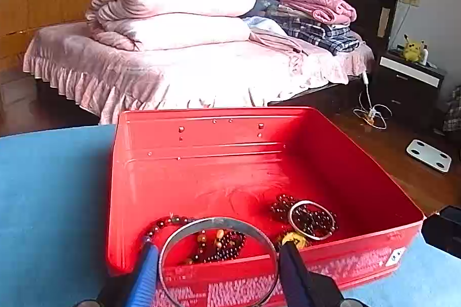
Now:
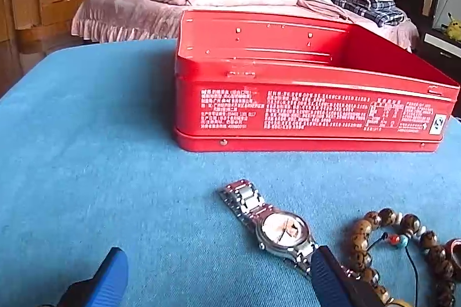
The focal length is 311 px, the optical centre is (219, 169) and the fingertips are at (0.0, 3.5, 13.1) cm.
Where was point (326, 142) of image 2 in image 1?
[274, 301]
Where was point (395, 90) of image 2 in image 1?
[349, 250]
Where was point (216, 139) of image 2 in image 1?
out of view
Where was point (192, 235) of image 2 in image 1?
out of view
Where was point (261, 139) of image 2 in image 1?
out of view
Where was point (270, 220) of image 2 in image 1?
out of view
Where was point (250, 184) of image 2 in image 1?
out of view
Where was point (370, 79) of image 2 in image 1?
[322, 250]
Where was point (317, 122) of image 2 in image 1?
[263, 295]
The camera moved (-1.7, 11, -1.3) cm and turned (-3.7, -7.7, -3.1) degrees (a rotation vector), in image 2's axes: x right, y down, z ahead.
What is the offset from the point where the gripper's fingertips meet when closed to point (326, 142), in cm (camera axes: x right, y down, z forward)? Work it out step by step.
Same point in image 1: (274, 301)
Lens distortion: too large to triangulate
Depth ~ 22.6 cm
Right of the camera ~ 8.1 cm
Down from the camera ~ -2.0 cm
Offset = (right, down, depth) - fingertips = (8.1, -2.0, 22.6) - (0.0, 3.5, 13.1) = (8.1, -5.5, 9.5) cm
Between the fingers? no
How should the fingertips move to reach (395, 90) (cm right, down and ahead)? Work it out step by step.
Same point in image 1: (349, 250)
Lens distortion: too large to triangulate
Depth ~ 20.1 cm
Right of the camera ~ 13.2 cm
Down from the camera ~ -5.9 cm
Offset = (right, down, depth) - fingertips = (13.2, -5.9, 20.1) - (0.0, 3.5, 13.1) = (13.2, -9.4, 7.0) cm
Between the fingers? no
